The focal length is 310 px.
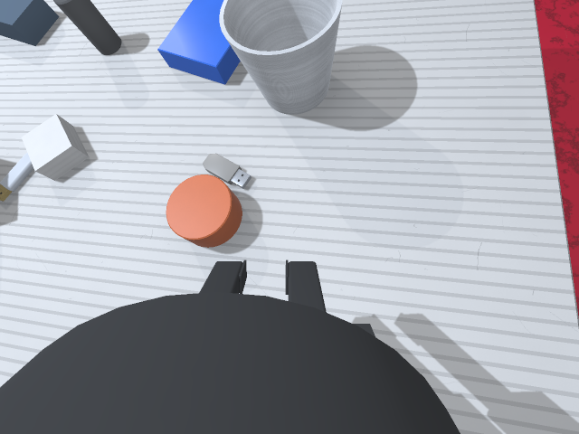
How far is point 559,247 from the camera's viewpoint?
20.2cm

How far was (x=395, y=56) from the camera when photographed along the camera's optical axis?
0.887ft

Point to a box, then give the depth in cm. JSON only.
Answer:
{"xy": [200, 43], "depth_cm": 28.3}

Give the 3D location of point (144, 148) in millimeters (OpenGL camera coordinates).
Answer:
(-132, 62, -285)

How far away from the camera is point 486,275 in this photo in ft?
0.669

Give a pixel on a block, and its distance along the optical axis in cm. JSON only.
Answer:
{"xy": [54, 147], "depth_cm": 27.7}

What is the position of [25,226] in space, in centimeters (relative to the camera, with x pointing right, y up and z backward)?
(-23.6, -0.8, -28.0)

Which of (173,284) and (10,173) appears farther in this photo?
(10,173)

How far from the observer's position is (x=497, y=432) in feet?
0.582

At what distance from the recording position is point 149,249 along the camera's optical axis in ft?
0.826

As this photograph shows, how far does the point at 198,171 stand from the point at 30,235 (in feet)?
0.528

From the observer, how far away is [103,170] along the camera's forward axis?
28.5 centimetres

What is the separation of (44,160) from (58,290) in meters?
0.115

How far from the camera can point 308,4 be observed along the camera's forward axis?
9.28 inches

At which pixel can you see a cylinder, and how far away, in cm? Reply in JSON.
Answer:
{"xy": [204, 211], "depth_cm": 22.5}

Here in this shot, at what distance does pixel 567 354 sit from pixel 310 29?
0.283 metres

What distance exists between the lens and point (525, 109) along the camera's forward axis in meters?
0.235

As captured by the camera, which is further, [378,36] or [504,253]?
[378,36]

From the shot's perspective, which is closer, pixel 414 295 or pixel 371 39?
pixel 414 295

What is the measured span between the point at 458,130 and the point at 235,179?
17.6 cm

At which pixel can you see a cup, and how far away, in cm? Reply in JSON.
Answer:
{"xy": [280, 29], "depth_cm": 25.7}

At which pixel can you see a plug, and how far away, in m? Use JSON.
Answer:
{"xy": [226, 170], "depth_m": 0.254}
